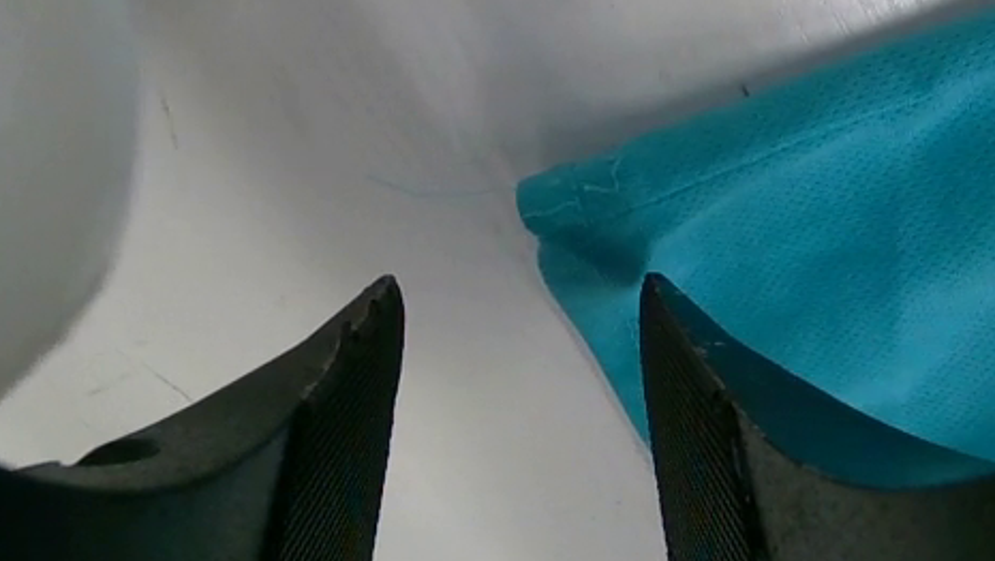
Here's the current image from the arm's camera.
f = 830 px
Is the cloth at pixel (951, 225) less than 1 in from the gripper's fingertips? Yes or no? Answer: No
